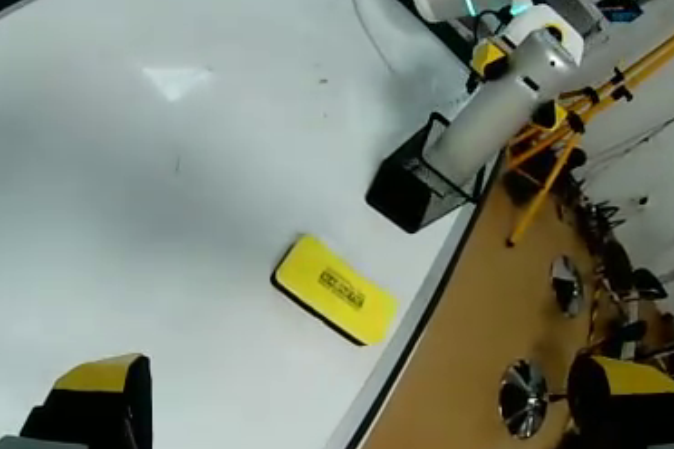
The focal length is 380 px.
Prompt: Actual length of the eraser, please. Give it in inches.
Response: about 4.4in

Prompt: Depth estimate for the probe, please. Give it in inches.
Response: about 11.5in

